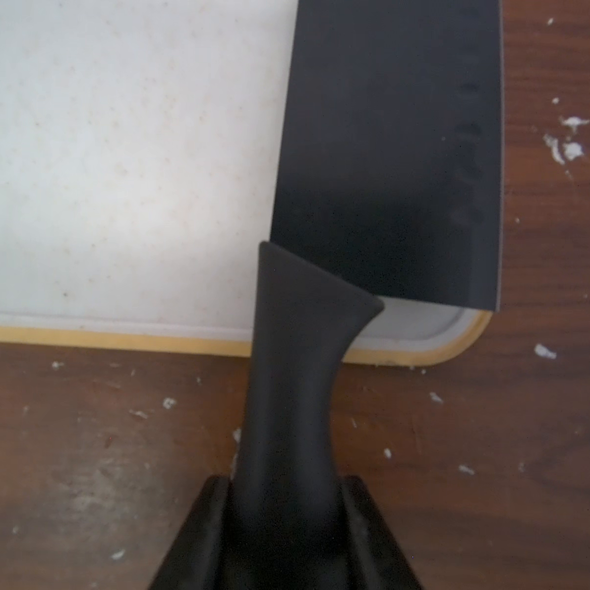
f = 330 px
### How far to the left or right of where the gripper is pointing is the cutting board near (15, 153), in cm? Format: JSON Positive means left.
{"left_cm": 8.8}

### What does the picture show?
A gripper holds a black-handled knife with a dark blade over a white cutting board with a yellowish edge, on a brown wooden surface scattered with white specks.

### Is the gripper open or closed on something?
Closed on a black handle

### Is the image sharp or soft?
Slightly soft

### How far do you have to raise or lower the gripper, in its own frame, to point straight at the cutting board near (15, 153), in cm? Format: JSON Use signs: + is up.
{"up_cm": 7.8}

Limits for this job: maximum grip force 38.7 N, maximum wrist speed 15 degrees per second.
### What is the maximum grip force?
The maximum grip force is 38.7 N.

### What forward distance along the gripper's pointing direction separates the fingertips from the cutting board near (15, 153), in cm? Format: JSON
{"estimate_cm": 5.8}

